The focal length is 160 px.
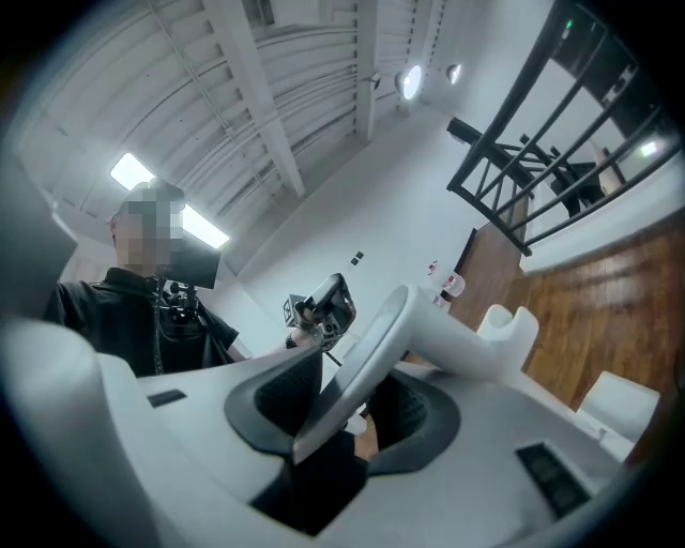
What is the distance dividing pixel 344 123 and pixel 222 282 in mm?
3269

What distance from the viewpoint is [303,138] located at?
1.94 metres

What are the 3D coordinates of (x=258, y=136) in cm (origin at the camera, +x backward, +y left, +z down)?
(-141.6, 96.4, -153.1)

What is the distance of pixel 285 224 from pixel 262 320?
1418mm

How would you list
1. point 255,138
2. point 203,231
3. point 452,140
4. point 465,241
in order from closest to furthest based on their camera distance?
point 203,231 → point 255,138 → point 465,241 → point 452,140

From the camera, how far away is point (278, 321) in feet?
6.68

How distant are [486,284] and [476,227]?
147.1cm

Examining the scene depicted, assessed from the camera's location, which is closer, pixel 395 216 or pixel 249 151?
pixel 249 151

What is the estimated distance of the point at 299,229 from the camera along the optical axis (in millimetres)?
2307

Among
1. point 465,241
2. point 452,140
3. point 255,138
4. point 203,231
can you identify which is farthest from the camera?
point 452,140

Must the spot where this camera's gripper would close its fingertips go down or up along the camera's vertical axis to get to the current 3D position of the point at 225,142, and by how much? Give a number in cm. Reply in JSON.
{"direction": "up", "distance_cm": 134.5}

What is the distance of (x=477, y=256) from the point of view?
1799 millimetres

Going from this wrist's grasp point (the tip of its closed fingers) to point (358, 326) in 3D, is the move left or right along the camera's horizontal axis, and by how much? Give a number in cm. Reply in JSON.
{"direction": "right", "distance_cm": 20.5}

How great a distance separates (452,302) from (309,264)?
192.6cm

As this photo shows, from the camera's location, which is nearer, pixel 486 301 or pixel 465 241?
pixel 486 301

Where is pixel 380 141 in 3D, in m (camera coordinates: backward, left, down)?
(-2.628, -0.735, -2.497)

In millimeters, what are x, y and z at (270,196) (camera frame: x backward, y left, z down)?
(-2240, 1111, -1129)

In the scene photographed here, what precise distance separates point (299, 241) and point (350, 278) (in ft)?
3.00

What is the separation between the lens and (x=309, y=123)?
71.38 inches

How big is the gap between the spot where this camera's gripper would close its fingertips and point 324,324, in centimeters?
23.6

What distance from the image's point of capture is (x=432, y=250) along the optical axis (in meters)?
2.19

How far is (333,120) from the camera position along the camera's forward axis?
206.3 cm

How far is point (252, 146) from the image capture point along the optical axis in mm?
1450

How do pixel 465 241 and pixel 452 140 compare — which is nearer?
pixel 465 241

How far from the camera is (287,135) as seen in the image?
1708mm

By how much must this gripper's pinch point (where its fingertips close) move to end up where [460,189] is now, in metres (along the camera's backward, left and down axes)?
(-0.841, -0.859, -0.631)

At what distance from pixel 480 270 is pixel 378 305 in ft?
4.40
